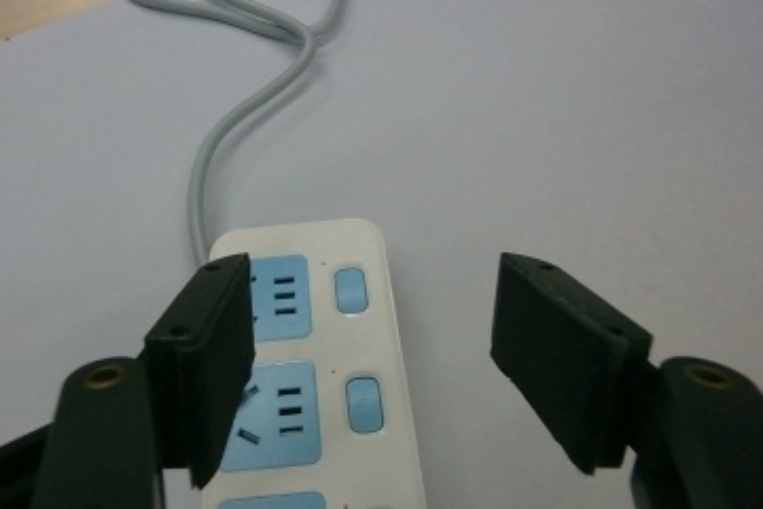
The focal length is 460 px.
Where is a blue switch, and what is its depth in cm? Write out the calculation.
Location: (363, 389)
Edges: (365, 378), (365, 433)
Apparent size = 433 - 378 = 55 px
Physical size ~ 1.8 cm
Depth = focal length * physical size / apparent size = 460 * 1.8 / 55 = 15.1 cm
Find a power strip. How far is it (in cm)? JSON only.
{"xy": [323, 446], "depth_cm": 15.1}
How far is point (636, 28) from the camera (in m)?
0.29
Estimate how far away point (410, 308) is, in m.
0.20
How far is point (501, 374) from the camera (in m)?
0.19
